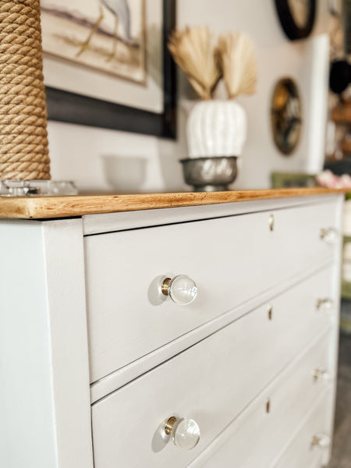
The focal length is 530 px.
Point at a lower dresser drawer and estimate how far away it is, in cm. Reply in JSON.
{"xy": [274, 416], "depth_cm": 132.0}
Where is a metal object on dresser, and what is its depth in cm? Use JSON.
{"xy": [210, 172], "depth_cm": 125.7}
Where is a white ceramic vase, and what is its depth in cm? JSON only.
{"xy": [216, 129], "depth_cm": 143.8}
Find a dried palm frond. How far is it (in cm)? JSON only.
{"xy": [196, 58], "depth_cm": 141.1}
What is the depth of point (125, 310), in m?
0.88
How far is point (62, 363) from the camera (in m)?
0.80
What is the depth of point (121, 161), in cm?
145.5
